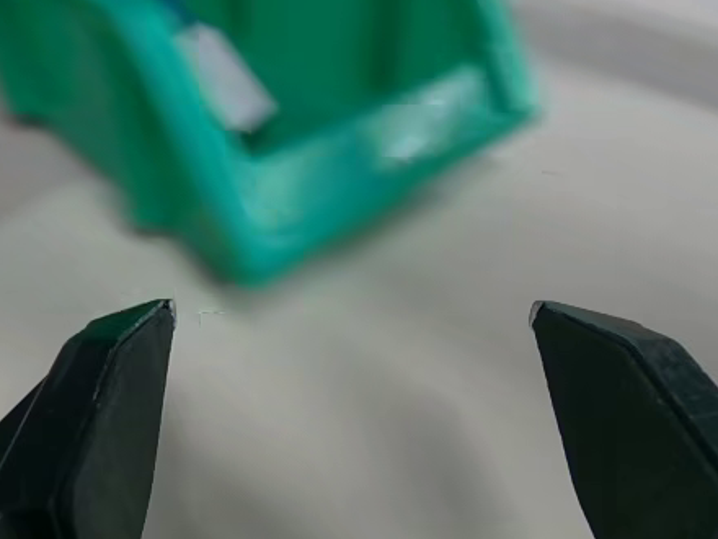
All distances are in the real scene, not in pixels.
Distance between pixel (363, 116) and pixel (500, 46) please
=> Around 53 mm.
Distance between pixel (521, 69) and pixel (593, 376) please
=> Around 141 mm.
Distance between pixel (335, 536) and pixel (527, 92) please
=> Around 145 mm.
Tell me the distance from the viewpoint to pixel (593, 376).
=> Around 88 mm.
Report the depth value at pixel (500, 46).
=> Around 202 mm.
